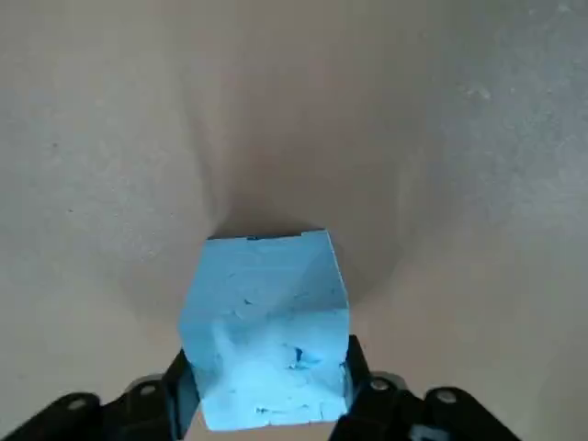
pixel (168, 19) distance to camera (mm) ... 125
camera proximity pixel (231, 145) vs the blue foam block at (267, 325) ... blue foam block at (267, 325)
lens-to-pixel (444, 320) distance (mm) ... 195
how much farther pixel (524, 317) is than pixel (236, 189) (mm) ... 41
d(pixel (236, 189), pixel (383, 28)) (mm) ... 85
